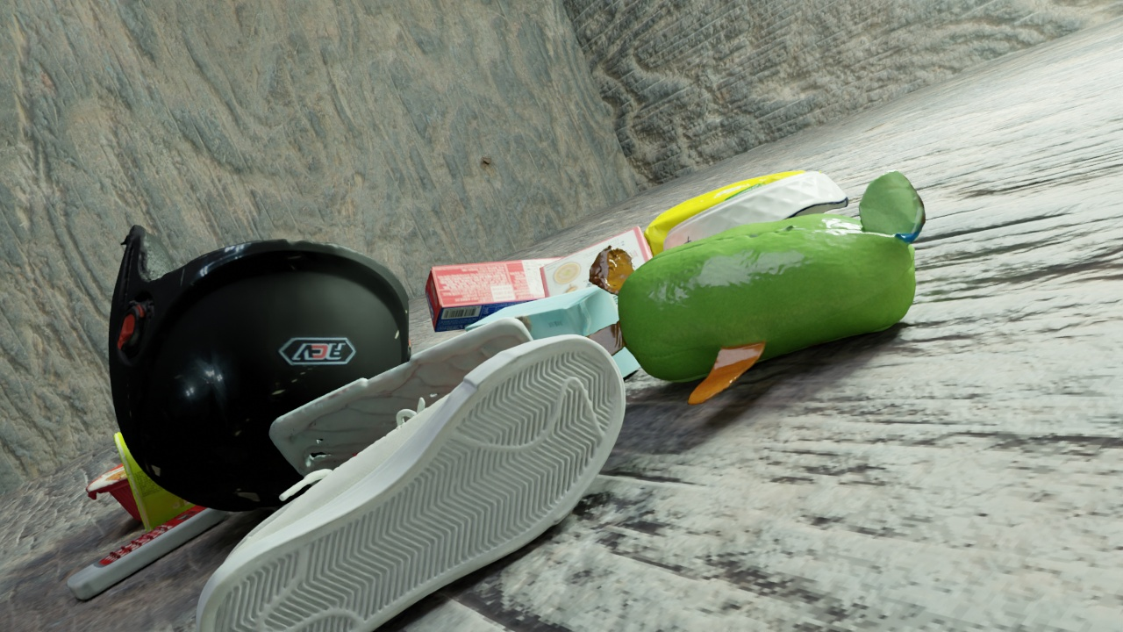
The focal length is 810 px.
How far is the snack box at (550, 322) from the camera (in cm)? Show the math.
Endpoints: (480, 320), (640, 369)
Physical span ≈ 14.4 cm
Span in the image = √((640 - 480)² + (369 - 320)²) = 167 px
Depth = focal length × physical span / span in the image = 810 × 14.4 / 167 = 69.8 cm
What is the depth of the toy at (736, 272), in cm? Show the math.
Endpoints: (590, 338), (914, 250)
Physical span ≈ 22.4 cm
Span in the image = √((914 - 590)² + (338 - 250)²) = 336 px
Depth = focal length × physical span / span in the image = 810 × 22.4 / 336 = 54.0 cm
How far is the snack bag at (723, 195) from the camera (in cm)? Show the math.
Endpoints: (651, 253), (800, 170)
Physical span ≈ 22.9 cm
Span in the image = √((800 - 651)² + (253 - 170)²) = 171 px
Depth = focal length × physical span / span in the image = 810 × 22.9 / 171 = 108.5 cm
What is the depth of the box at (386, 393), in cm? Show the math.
Endpoints: (283, 455), (528, 331)
Physical span ≈ 19.5 cm
Span in the image = √((528 - 283)² + (455 - 331)²) = 275 px
Depth = focal length × physical span / span in the image = 810 × 19.5 / 275 = 57.4 cm
